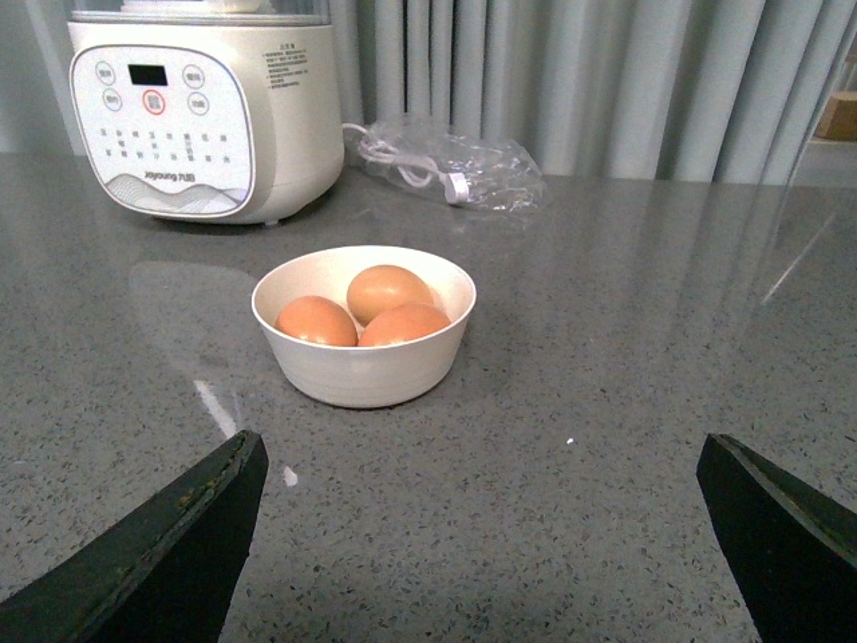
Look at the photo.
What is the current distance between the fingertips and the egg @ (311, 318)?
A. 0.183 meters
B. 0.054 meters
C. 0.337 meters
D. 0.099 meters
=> A
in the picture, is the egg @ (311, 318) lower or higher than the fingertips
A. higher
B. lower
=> A
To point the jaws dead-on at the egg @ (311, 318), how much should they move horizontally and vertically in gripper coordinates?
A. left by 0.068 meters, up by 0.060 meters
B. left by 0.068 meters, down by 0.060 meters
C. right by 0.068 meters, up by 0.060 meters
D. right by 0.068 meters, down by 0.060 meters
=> B
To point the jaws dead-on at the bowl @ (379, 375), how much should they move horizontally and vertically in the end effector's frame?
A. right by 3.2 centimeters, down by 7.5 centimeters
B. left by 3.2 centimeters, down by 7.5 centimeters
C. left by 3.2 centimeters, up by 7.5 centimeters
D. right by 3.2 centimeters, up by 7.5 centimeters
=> B
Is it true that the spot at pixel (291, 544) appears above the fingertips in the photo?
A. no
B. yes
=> A
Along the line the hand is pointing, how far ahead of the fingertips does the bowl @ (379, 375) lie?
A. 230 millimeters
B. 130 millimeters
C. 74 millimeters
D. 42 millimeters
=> B
